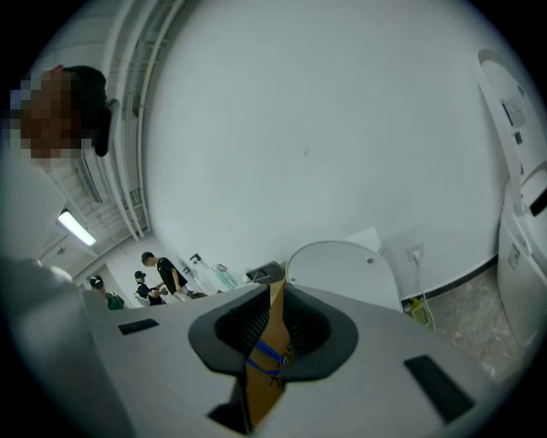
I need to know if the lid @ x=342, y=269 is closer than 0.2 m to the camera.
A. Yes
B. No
B
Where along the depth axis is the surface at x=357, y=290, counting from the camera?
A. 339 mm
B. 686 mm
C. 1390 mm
A
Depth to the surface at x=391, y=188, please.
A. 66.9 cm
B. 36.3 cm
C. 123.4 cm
B
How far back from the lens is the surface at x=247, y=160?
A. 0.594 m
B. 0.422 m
A
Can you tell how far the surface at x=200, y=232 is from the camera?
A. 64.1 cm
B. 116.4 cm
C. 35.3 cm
B
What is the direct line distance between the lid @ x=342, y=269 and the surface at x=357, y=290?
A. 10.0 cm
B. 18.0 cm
A
